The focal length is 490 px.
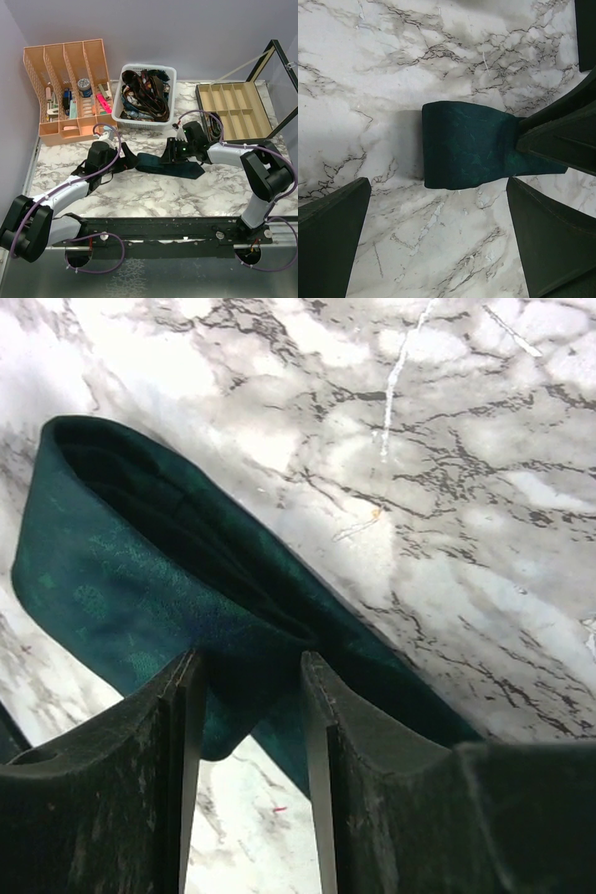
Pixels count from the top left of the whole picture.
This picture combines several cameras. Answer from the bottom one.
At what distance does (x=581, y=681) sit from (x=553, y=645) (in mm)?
10

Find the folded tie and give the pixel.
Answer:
(115, 583)

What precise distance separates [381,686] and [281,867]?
10.6 cm

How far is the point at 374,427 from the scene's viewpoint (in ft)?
0.456

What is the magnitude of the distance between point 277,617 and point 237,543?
0.108 feet

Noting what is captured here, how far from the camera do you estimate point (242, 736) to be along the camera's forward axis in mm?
157

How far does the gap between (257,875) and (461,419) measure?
200 millimetres

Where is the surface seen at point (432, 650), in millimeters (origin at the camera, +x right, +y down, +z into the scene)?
(39, 16, 143)

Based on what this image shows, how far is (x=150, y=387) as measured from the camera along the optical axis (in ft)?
0.618

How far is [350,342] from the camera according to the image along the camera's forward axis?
138 millimetres

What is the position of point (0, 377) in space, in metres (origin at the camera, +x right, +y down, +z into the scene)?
(-0.163, -0.120, 0.255)

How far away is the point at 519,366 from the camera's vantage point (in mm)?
115

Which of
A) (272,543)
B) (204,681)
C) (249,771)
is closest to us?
(204,681)

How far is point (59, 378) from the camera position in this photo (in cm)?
22.3

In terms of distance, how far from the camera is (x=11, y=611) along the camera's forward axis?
0.310 meters

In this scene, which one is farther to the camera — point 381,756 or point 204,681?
point 204,681

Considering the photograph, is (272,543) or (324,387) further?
(272,543)

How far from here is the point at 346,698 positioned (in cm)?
10.1
